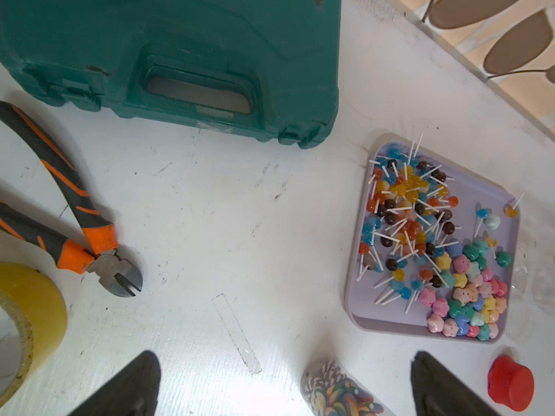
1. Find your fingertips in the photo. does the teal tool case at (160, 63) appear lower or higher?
The teal tool case at (160, 63) is higher in the photo.
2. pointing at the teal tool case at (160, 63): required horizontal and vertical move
The in-plane displacement between the gripper axis and the teal tool case amounts to 0.098m left and 0.102m up.
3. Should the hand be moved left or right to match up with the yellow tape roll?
In the photo, the yellow tape roll is found to the left of the gripper.
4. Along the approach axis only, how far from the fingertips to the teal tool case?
The forward offset of the teal tool case from the gripper's fingertips along the gripper's pointing direction is 0.165m.
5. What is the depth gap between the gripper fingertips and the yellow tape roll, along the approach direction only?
In the gripper's forward direction, the gap from the tips to the yellow tape roll measures 0.074m.
